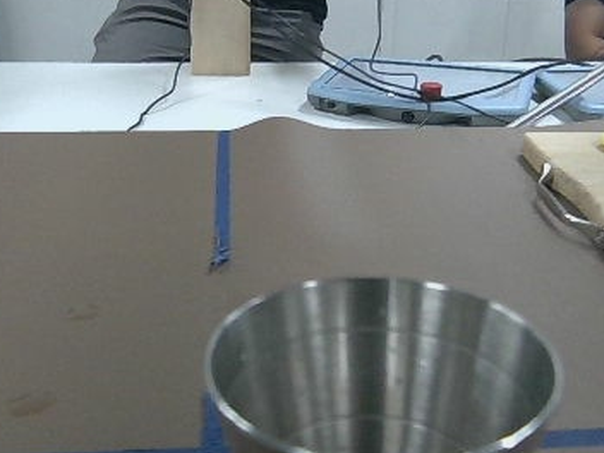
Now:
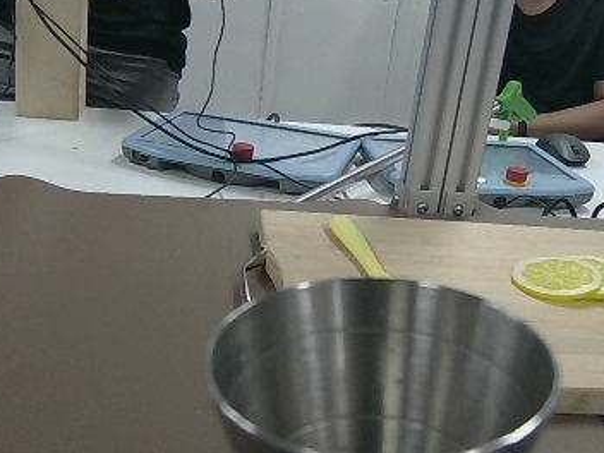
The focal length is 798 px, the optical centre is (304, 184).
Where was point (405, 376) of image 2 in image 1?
moved
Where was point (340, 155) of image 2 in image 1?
[522, 88]
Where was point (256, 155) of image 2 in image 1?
[444, 93]
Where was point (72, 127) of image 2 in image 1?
[247, 82]
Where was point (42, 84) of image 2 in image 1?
[214, 42]
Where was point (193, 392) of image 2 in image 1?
[552, 292]
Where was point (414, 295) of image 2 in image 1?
moved
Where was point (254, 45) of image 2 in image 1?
out of view
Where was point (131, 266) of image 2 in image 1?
[424, 190]
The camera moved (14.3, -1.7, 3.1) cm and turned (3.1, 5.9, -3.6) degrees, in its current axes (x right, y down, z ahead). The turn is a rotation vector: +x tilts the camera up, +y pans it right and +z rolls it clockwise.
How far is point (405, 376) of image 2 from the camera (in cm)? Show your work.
Same point in image 1: it moved, so can't triangulate
Depth by eye ≈ 17.7 cm
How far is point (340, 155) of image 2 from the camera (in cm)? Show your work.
Same point in image 1: (522, 88)
Lens distortion: small
With the camera's turn undone = (522, 88) rotated by (-3.1, -5.9, 3.6) degrees = (439, 144)
Shift in x = 439 - 340 = 99 px
Pixels from centre = 439 - 304 = 135 px
Depth = (focal length · move right - pixels from centre · move ahead) / shift = (798 · 14.3 - 135 · 3.1) / 99 = (11411.4 - 418.5) / 99 = 10992.9 / 99 = 111.0 cm
